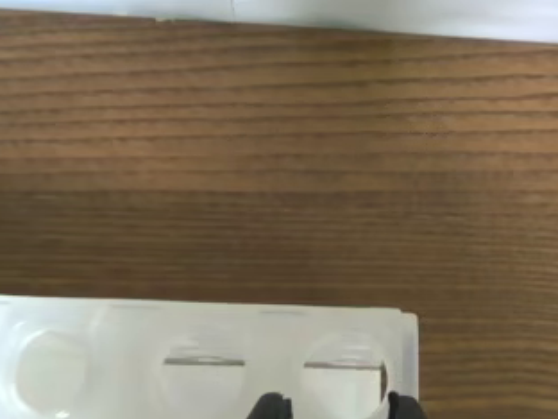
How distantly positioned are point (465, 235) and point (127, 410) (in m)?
0.15

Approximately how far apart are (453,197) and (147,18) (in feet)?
0.51

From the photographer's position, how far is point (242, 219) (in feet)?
0.77

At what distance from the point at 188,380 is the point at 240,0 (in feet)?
0.61

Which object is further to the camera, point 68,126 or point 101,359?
point 68,126

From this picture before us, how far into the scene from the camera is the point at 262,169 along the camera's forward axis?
24.2cm

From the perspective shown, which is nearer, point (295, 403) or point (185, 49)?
point (295, 403)

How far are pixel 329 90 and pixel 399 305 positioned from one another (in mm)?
98

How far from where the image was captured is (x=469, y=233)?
22.7 cm

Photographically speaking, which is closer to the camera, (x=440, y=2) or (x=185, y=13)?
(x=440, y=2)

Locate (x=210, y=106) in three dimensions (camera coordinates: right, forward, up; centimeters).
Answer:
(-2.8, 25.4, 4.3)

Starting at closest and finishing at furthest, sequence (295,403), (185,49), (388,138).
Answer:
(295,403)
(388,138)
(185,49)

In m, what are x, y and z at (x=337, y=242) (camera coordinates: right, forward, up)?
(0.023, 0.229, -0.013)

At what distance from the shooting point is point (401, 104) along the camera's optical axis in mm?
251

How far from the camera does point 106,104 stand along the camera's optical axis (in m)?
0.26

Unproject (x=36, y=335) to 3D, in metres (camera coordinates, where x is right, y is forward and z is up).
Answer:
(-0.049, 0.124, -0.026)

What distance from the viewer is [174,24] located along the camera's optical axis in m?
0.27

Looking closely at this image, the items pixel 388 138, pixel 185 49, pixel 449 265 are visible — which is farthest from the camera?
pixel 185 49

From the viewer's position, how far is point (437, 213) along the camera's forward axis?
0.758ft

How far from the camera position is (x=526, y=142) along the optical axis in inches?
9.52

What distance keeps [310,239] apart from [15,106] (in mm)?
135

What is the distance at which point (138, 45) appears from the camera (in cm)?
26.7
